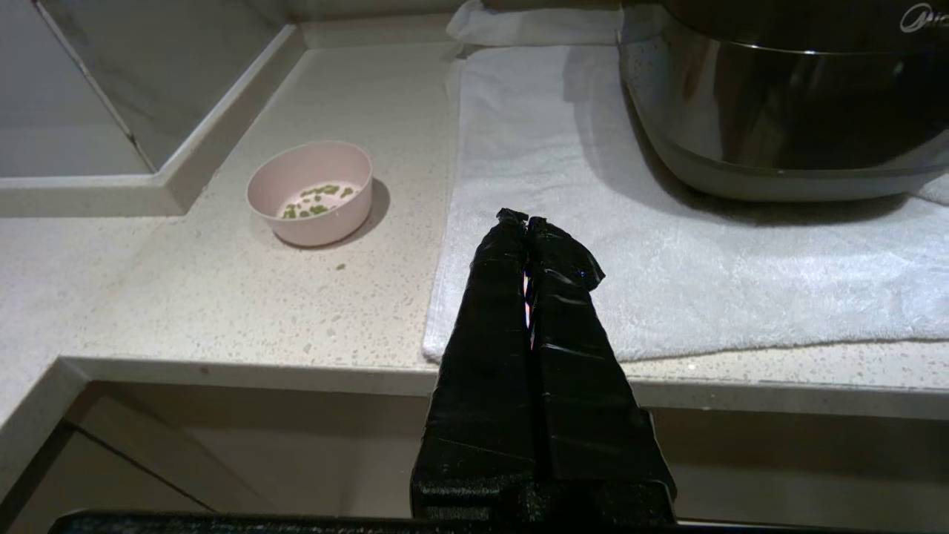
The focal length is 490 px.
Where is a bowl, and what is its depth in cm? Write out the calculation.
Pixel: (311, 186)
Opposite edges: (246, 193), (371, 193)
Apparent size = 371 - 246 = 125 px
True size ≈ 12.2 cm
Depth = focal length * true size / apparent size = 490 * 12.2 / 125 = 47.8 cm
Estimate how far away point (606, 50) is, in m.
0.643
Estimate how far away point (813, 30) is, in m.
0.288
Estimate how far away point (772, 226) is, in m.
0.408
